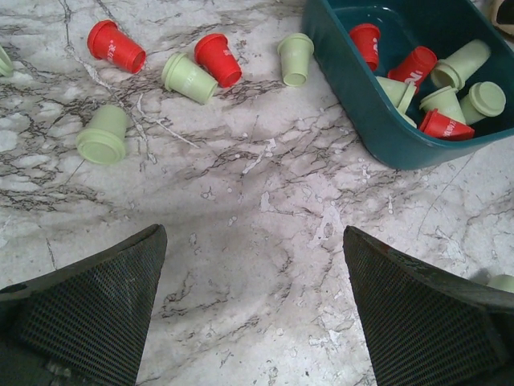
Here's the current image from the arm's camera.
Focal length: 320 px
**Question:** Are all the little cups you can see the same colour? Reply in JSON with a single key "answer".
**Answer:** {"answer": "no"}

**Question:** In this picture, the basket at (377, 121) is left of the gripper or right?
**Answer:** right

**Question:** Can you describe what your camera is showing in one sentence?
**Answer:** Small red and pale green cups lie on a marble-patterned surface and in a dark teal container, with two dark gripper fingers in the foreground.

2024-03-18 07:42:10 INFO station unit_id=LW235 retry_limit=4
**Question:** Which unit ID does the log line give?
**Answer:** LW235

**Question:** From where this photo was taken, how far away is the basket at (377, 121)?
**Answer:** ~26.4 centimetres

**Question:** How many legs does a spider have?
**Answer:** A spider has eight legs.

